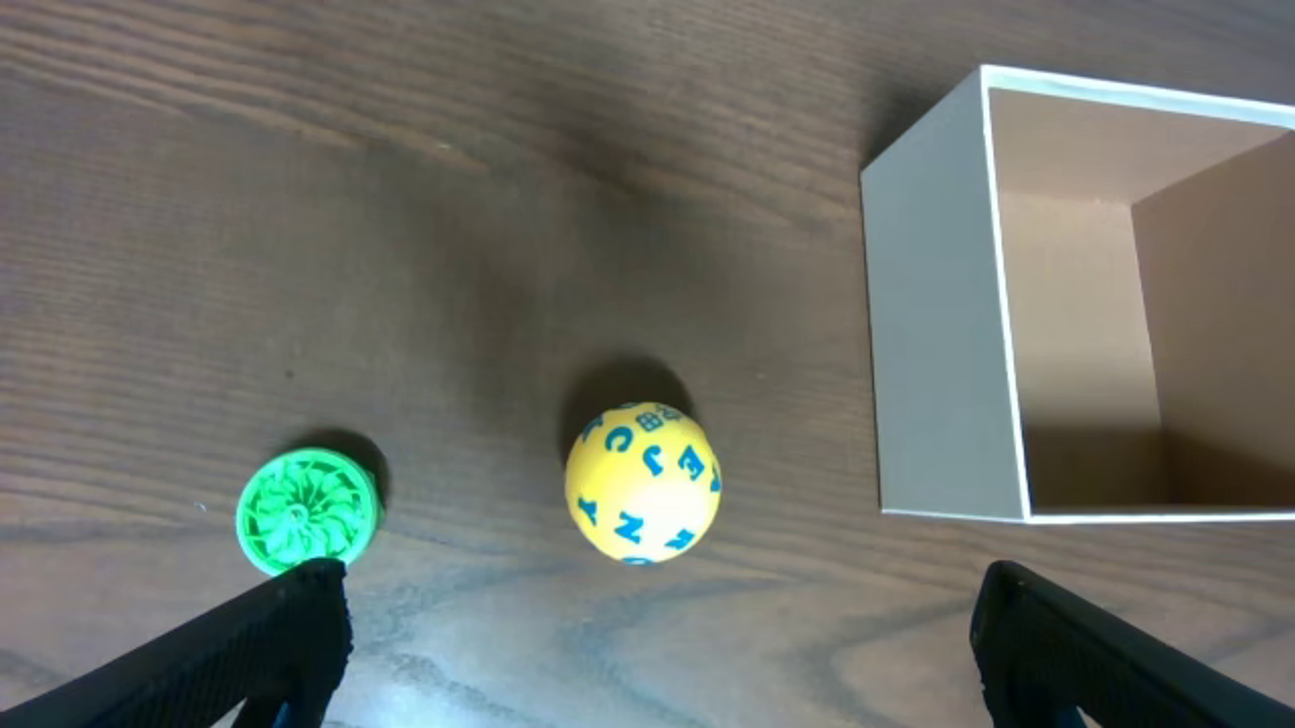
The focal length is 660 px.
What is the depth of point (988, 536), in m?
0.345
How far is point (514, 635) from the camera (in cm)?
29.0
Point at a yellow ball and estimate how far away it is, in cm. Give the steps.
Location: (640, 464)
Edge pixels: (642, 403), (642, 563)
Apparent size = 563 - 403 = 160 px
Real size ≈ 6.3 cm
Distance = focal length × real size / apparent size = 660 × 6.3 / 160 = 26.0 cm
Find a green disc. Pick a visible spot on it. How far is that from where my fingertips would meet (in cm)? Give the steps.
Where the fingertips would meet: at (645, 597), depth ≈ 9.5 cm
Green disc: at (308, 514), depth ≈ 25.6 cm
Ahead = object depth - fingertip depth = 25.6 - 9.5 = 16.1 cm
Right of the fingertips ≈ -13.4 cm
Down from the fingertips ≈ 2.5 cm
Distance = √(ahead² + right² + down²) = √(16.1² + (-13.4)² + 2.5²) = 21.1 cm
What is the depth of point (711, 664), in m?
0.305
